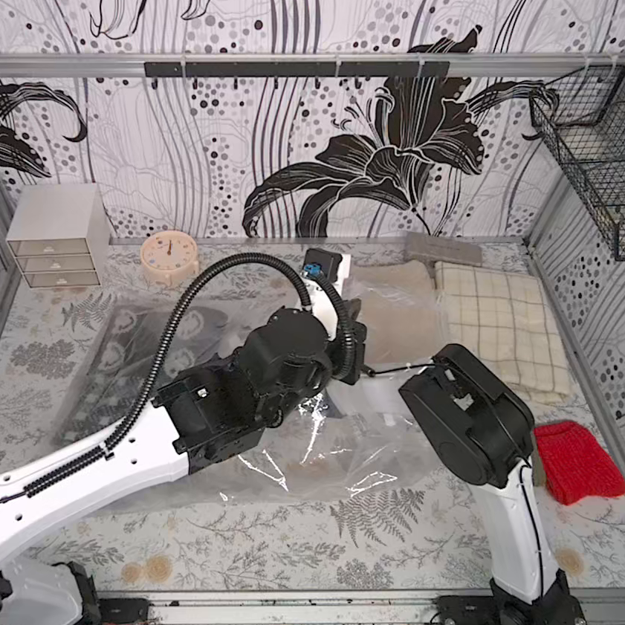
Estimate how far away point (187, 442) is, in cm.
45.7
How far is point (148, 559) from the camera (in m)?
0.815
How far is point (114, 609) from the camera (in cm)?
76.1
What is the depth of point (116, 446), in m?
0.452
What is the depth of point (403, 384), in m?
0.608
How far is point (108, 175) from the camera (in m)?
1.138
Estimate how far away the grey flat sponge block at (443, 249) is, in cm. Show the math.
Physical size ≈ 17.2 cm
Edges: (404, 245), (482, 253)
Size in pixels = √((482 - 404)² + (253 - 245)²) = 78 px
Focal length ≈ 540 px
Distance from the camera = focal length · physical size / size in pixels = 540 · 17.2 / 78 = 119.1 cm
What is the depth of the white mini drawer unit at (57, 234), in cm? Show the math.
Physical size ≈ 21.8 cm
Edges: (57, 183), (57, 286)
Size in pixels = 286 - 183 = 103 px
Distance from the camera = focal length · physical size / size in pixels = 540 · 21.8 / 103 = 114.3 cm
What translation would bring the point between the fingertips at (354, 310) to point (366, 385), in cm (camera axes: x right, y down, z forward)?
1.8, 9.5, 1.8
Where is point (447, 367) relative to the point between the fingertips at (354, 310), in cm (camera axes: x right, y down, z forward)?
9.8, 6.4, -4.2
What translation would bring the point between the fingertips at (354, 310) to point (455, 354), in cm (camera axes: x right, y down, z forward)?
10.1, 4.7, -6.0
